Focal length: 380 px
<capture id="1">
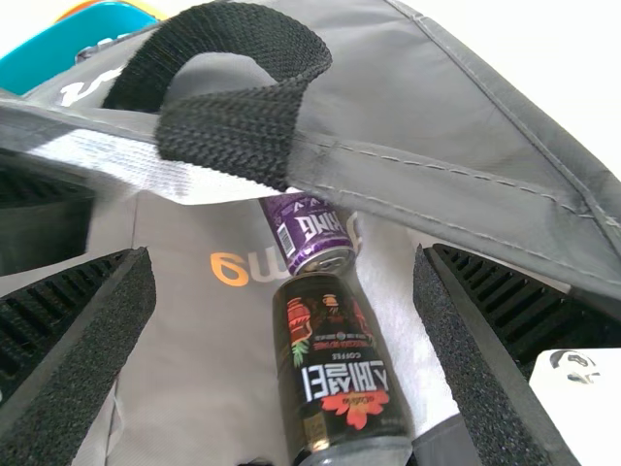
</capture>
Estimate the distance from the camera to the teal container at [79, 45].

22.0 inches.

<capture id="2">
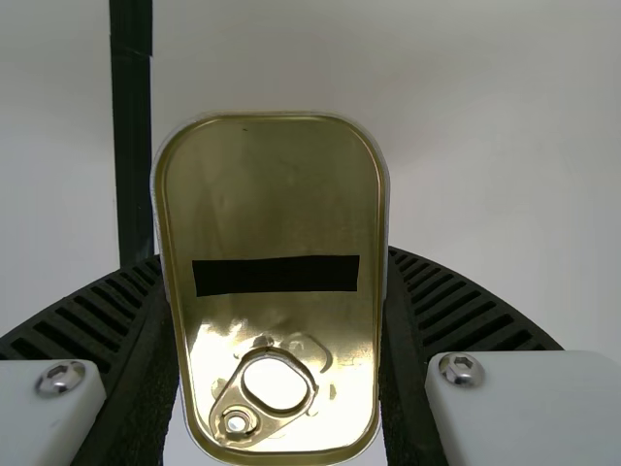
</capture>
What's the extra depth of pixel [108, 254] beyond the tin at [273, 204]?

4.2 inches.

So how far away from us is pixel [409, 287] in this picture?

3.8 inches.

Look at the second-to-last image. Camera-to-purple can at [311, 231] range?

11.4 inches.

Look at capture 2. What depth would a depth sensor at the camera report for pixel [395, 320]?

3.4 inches.

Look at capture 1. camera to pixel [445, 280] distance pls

3.7 inches.

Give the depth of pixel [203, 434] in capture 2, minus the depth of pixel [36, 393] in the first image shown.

1.5 inches.

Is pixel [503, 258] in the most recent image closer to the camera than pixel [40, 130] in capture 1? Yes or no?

No.

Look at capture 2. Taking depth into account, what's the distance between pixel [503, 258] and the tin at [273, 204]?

6.4 inches.

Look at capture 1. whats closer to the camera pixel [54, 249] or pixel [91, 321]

Pixel [91, 321].

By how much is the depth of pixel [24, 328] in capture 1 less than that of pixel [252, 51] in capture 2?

4.2 inches.

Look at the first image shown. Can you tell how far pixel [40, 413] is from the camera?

2.4 inches.

